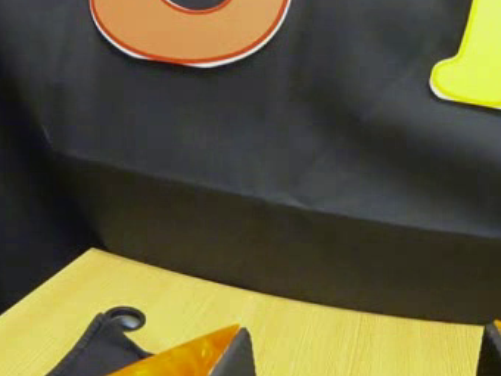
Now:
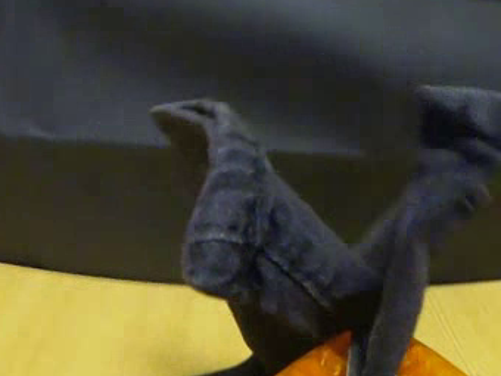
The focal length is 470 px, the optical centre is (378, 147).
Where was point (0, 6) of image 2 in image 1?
[264, 104]
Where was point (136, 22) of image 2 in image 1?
[379, 136]
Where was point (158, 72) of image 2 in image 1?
[391, 173]
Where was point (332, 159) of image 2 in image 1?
[499, 241]
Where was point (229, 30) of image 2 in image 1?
[445, 150]
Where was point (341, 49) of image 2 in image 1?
out of view
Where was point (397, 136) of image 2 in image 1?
out of view
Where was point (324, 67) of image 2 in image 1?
out of view
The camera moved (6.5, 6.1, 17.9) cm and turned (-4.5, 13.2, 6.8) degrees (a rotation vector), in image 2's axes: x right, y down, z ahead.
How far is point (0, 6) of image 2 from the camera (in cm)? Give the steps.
Same point in image 1: (264, 104)
Lens distortion: too large to triangulate
Depth: about 27.7 cm
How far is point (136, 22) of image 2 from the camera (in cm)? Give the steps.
Same point in image 1: (379, 136)
Lens distortion: too large to triangulate
Depth: about 31.2 cm
